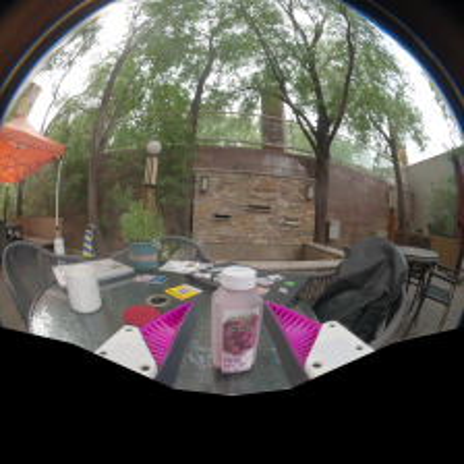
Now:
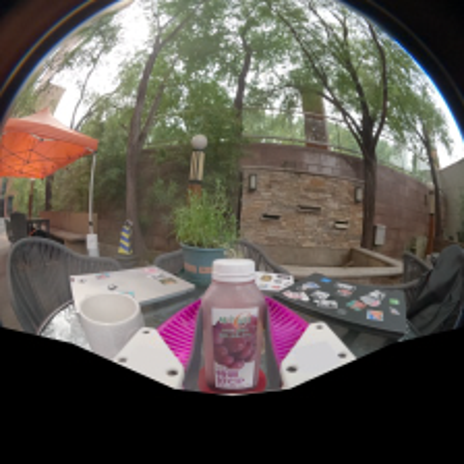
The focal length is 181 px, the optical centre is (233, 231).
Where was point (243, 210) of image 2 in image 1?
[195, 211]
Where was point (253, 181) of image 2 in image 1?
[205, 183]
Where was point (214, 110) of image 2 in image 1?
[170, 116]
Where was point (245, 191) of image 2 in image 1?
[197, 193]
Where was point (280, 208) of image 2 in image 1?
[231, 208]
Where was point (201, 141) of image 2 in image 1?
[156, 147]
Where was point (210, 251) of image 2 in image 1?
[144, 245]
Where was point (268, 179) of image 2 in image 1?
[219, 180]
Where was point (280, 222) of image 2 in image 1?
[231, 221]
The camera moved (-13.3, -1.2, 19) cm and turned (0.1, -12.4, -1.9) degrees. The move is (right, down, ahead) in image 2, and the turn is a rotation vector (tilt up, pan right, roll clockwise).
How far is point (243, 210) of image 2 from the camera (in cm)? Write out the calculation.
Same point in image 1: (195, 211)
Lens distortion: small
Without the rotation = (195, 211) rotated by (-0.1, 12.4, 1.9) degrees = (235, 211)
Parallax in x = 235 - 243 = -8 px, too small to triangulate
Depth ~ 311.8 cm
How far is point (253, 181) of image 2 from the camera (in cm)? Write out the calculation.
Same point in image 1: (205, 183)
Lens distortion: small
Without the rotation = (205, 183) rotated by (-0.1, 12.4, 1.9) degrees = (246, 184)
Parallax in x = 246 - 253 = -7 px, too small to triangulate
Depth ~ 304.1 cm
